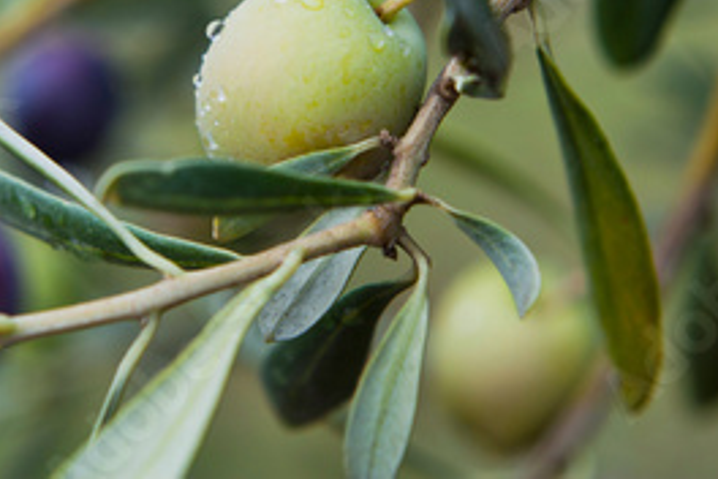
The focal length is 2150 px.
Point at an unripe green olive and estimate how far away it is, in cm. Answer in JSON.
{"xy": [308, 69], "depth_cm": 19.9}
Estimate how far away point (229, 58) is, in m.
0.20
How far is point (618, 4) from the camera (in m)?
0.27
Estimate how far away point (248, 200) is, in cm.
18.9
